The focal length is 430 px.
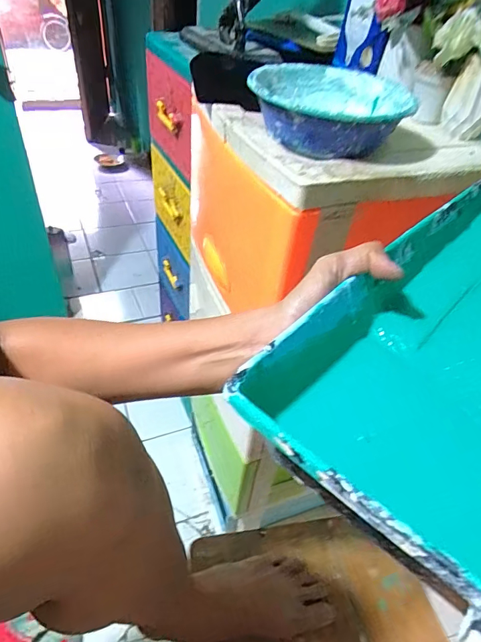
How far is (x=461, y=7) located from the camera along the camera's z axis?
0.559m

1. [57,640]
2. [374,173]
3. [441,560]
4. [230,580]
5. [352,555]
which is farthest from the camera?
[57,640]

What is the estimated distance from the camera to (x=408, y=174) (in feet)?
1.592

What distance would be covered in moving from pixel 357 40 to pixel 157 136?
0.595m

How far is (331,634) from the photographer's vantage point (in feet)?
1.657

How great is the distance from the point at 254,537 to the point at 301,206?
0.436 meters

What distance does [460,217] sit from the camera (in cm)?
37.1

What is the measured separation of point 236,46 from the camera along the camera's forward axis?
807 mm

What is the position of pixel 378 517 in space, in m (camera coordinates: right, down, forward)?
(0.054, 0.077, 0.168)

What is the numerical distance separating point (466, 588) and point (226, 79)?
67.0cm

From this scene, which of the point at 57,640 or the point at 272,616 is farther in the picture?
the point at 57,640

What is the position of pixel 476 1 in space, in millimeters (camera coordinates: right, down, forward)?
(309, -417, 561)

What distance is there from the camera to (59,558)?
0.186m

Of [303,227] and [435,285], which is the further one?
[303,227]

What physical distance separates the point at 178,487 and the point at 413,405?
4.236ft

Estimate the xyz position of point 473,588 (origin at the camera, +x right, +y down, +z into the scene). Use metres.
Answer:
(0.081, 0.093, 0.148)

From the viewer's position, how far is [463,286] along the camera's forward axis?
33.2 centimetres

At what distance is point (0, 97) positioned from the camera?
134.5 cm

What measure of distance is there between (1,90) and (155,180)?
2.078 feet

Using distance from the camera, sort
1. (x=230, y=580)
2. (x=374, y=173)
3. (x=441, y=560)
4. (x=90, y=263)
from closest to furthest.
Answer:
(x=441, y=560), (x=374, y=173), (x=230, y=580), (x=90, y=263)

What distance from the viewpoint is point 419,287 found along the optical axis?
33.0cm

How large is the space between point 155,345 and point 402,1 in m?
0.640

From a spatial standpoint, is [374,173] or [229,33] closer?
[374,173]
